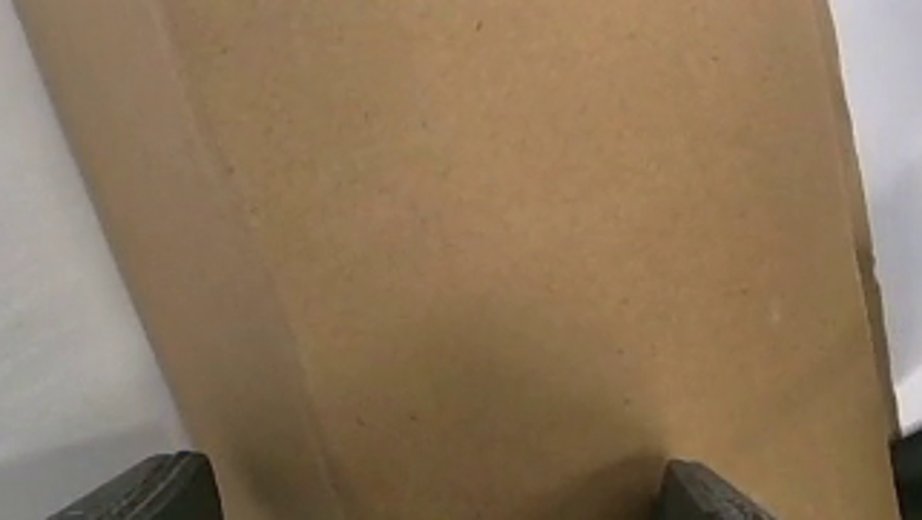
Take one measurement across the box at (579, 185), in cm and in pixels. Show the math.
Actual span ≈ 10.7 cm
Edge pixels: (156, 352), (843, 82)
Span in pixels = sqrt((843 - 156)^2 + (352 - 82)^2) = 738 px
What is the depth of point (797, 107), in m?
0.161
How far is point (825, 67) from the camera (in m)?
0.164
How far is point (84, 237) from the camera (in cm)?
15.3
